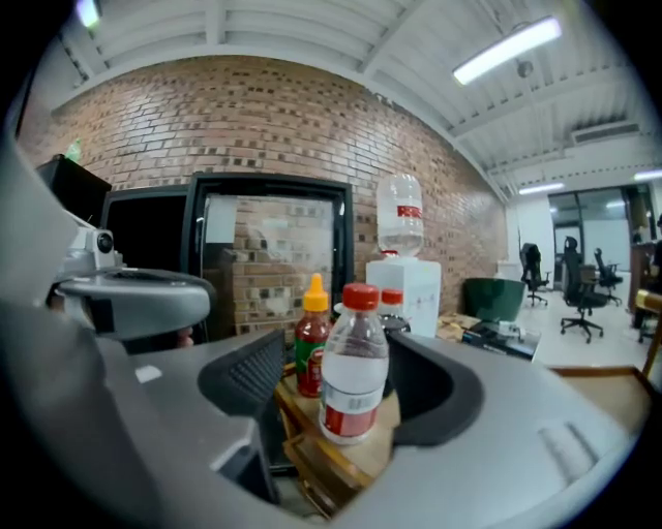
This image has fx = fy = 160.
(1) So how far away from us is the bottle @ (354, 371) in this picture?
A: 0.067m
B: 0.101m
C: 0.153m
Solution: B
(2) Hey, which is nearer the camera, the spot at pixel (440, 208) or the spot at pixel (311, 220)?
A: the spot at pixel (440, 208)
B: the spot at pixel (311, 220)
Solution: B
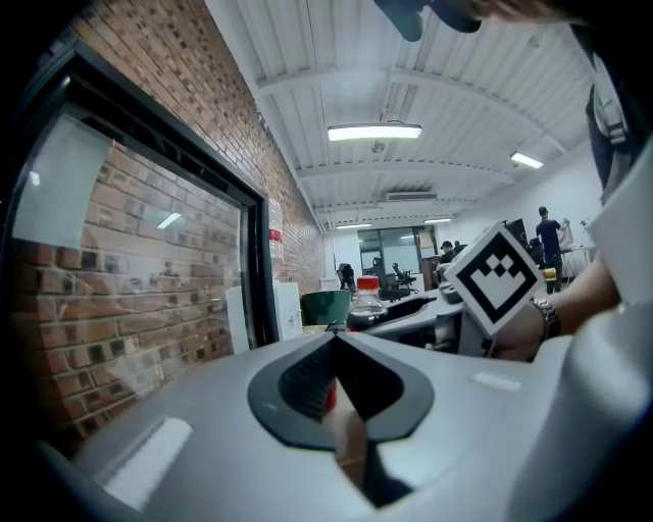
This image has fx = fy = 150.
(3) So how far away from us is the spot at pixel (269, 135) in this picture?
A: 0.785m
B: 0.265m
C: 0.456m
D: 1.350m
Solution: D
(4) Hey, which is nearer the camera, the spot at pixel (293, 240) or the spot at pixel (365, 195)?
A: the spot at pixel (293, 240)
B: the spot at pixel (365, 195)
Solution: A
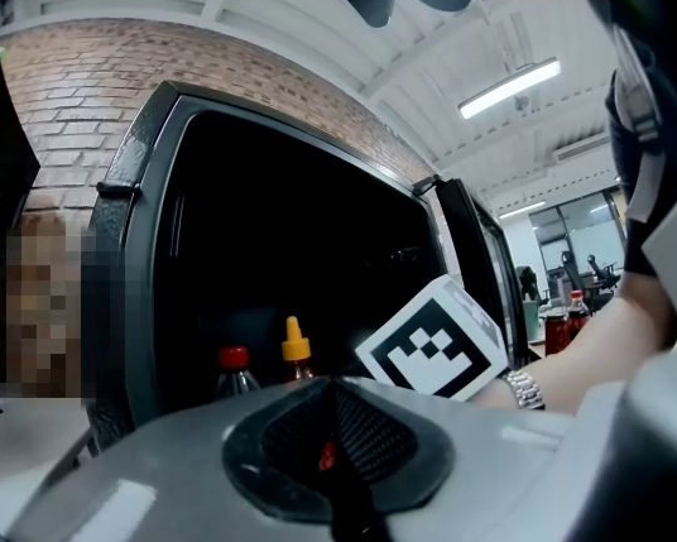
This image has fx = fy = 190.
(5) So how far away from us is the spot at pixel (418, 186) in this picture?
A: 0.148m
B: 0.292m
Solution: B
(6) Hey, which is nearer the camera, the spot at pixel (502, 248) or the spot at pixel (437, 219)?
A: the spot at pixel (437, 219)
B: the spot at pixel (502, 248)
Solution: A
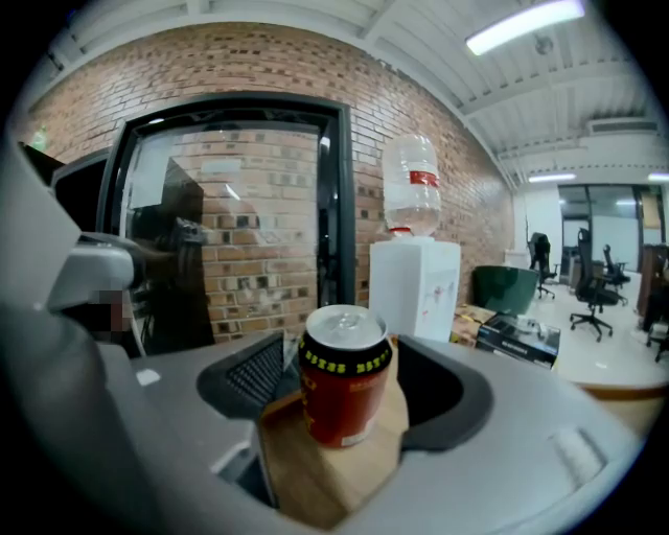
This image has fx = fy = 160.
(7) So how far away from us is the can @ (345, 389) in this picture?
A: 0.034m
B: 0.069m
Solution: B
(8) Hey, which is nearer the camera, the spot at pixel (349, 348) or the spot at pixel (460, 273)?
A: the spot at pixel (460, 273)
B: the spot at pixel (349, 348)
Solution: B
